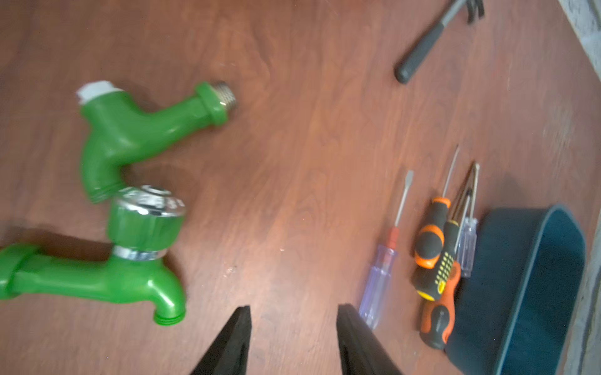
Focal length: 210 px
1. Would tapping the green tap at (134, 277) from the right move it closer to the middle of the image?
No.
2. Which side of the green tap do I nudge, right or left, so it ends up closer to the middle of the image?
Left.
